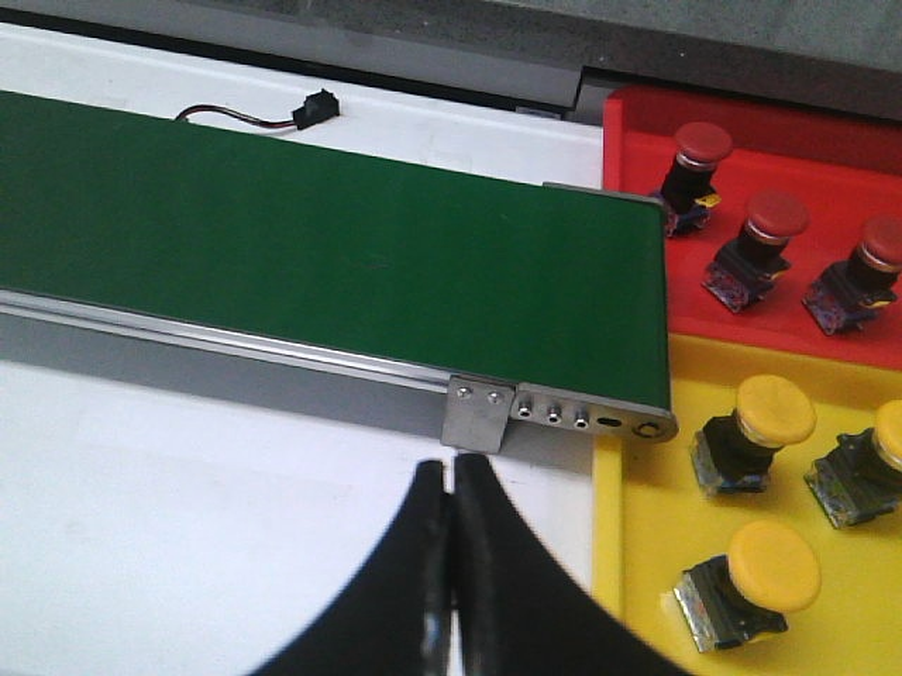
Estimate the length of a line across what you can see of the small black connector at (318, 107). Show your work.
Physical span ≈ 3.8 cm
Edges: (294, 118), (336, 99)
Apparent span = √((336 − 294)² + (118 − 99)²) = 46 px
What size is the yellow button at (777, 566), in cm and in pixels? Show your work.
Physical span ≈ 3.7 cm
Edges: (729, 566), (819, 566)
Apparent span = 819 − 729 = 90 px
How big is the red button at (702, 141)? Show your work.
Physical span ≈ 3.6 cm
Edges: (680, 130), (729, 154)
Apparent span = √((729 − 680)² + (154 − 130)²) = 55 px
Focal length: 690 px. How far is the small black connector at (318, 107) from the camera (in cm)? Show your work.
Distance from the camera = focal length × physical span ÷ apparent span = 690 × 3.8 ÷ 46 = 57.0 cm
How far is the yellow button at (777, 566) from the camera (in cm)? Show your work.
Distance from the camera = focal length × physical span ÷ apparent span = 690 × 3.7 ÷ 90 = 28.4 cm
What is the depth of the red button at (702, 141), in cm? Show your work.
Distance from the camera = focal length × physical span ÷ apparent span = 690 × 3.6 ÷ 55 = 45.2 cm
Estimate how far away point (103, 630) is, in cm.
32.2
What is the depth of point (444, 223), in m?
0.405
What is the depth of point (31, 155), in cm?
41.1
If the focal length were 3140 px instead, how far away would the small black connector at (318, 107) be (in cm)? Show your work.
Distance from the camera = focal length × physical span ÷ apparent span = 3140 × 3.8 ÷ 46 = 259.4 cm
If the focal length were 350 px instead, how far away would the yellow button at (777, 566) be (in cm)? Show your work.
Distance from the camera = focal length × physical span ÷ apparent span = 350 × 3.7 ÷ 90 = 14.4 cm
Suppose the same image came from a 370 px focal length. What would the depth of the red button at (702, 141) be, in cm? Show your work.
Distance from the camera = focal length × physical span ÷ apparent span = 370 × 3.6 ÷ 55 = 24.2 cm
